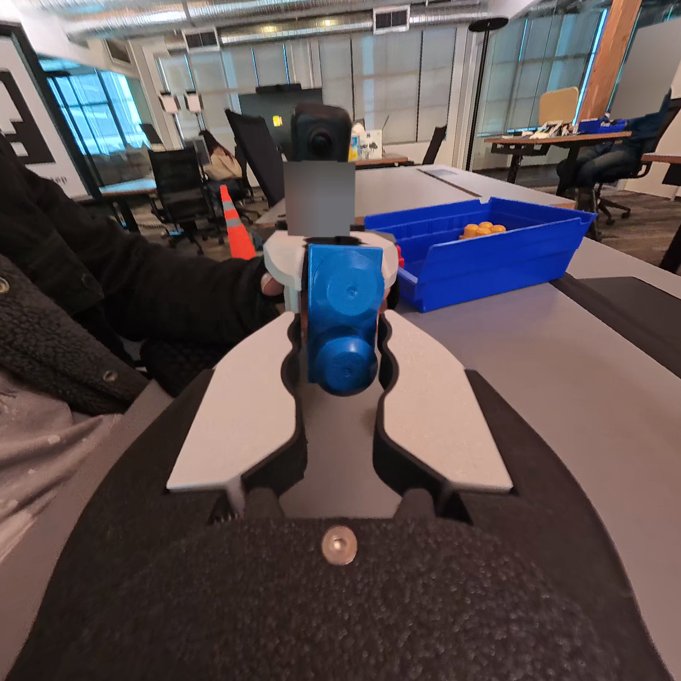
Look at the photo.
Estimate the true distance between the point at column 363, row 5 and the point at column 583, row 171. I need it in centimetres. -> about 446.8 cm
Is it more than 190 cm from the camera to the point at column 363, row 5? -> yes
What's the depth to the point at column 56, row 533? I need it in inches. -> about 8.4 in
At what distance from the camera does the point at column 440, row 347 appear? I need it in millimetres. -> about 104 mm
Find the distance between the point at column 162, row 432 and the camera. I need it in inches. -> about 2.9 in
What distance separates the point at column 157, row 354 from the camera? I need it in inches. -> about 14.2 in
